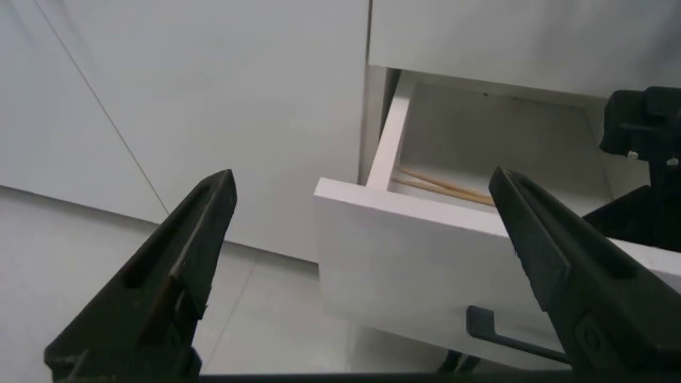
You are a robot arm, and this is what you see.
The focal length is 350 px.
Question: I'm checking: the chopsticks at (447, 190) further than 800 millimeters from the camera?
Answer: nope

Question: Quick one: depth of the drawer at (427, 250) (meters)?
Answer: 0.250 meters

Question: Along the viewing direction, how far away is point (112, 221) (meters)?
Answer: 0.765 meters

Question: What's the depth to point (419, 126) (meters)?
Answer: 0.509 meters

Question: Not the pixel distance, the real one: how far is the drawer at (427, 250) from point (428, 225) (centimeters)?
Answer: 3.0 centimeters

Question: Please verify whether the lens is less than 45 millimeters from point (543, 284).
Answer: nope

